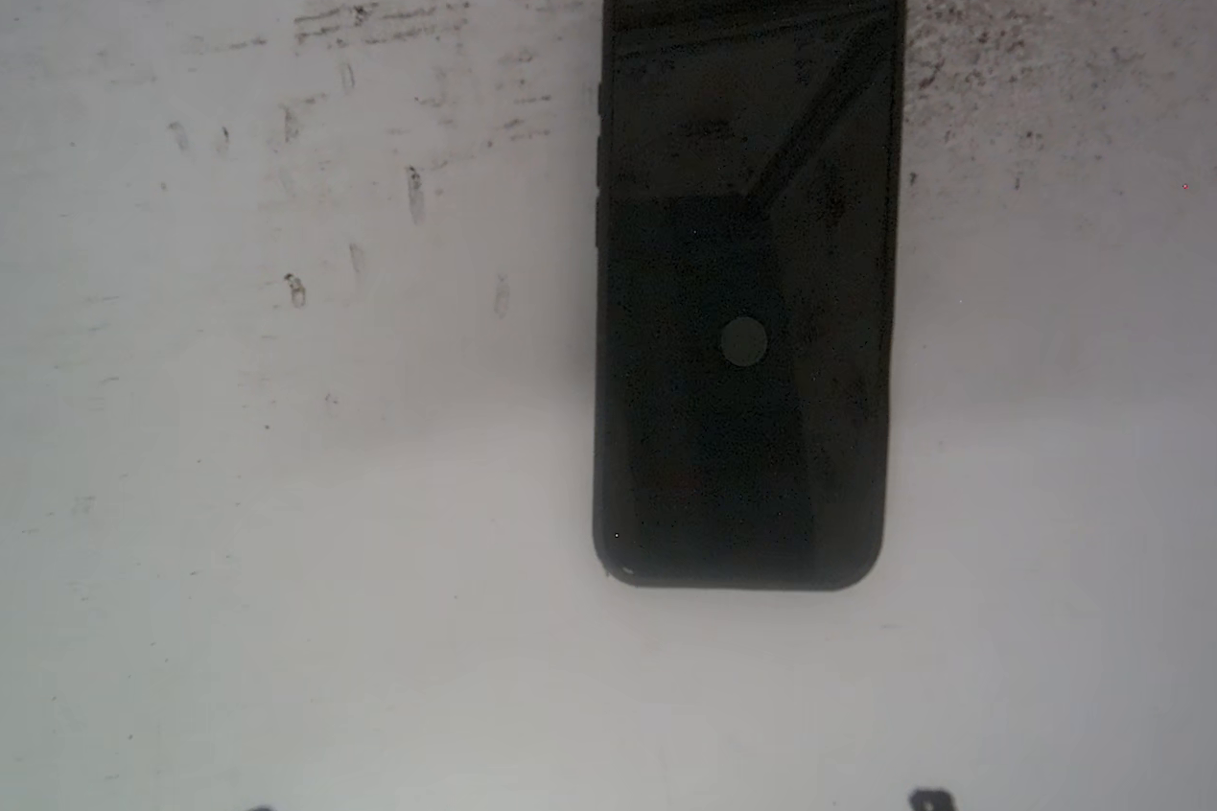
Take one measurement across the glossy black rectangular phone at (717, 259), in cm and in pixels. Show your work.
True span ≈ 7.5 cm
Opposite edges: (598, 255), (895, 266)
Span in pixels = √((895 - 598)² + (266 - 255)²) = 297 px
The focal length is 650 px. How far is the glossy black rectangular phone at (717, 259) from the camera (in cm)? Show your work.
Depth = focal length × true span / span in pixels = 650 × 7.5 / 297 = 16.4 cm
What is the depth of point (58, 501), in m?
0.171
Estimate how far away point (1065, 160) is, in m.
0.172
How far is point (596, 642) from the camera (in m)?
0.175
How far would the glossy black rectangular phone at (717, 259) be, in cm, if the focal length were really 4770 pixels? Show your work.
Depth = focal length × true span / span in pixels = 4770 × 7.5 / 297 = 120.5 cm
